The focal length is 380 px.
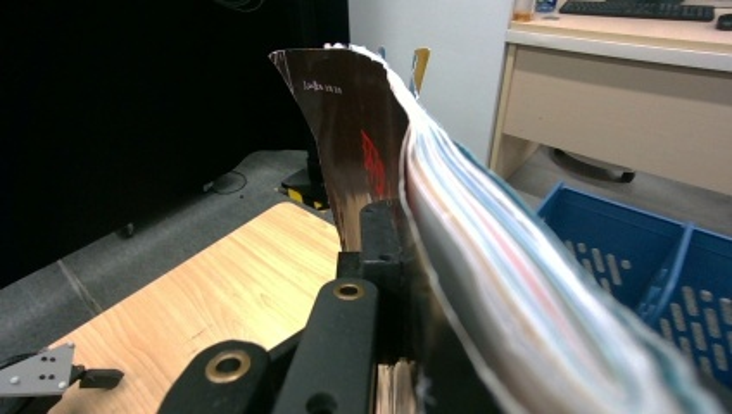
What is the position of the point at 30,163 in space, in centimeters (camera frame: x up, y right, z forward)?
(13.7, -104.5, 116.2)

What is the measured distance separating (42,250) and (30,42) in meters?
0.703

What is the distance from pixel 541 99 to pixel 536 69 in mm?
104

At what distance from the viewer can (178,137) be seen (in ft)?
4.880

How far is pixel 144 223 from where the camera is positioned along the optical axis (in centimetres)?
167.8

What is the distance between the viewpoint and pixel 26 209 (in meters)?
1.214

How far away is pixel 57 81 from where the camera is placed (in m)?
1.118

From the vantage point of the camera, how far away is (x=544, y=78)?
127.0cm

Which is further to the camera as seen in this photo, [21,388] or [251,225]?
[251,225]

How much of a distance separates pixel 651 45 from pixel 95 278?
78.50 inches

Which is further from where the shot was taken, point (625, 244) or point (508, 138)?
point (508, 138)

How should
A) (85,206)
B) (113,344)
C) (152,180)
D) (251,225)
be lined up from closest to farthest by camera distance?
(113,344), (251,225), (85,206), (152,180)

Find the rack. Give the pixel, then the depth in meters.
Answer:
(639, 250), 0.277 meters

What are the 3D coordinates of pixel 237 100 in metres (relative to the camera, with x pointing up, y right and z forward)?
(0.453, -0.546, 1.602)

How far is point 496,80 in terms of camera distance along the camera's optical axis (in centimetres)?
137.1

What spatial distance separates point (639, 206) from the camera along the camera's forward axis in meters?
1.543

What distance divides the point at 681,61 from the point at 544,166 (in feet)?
2.758

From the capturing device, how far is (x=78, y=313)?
4.254 feet
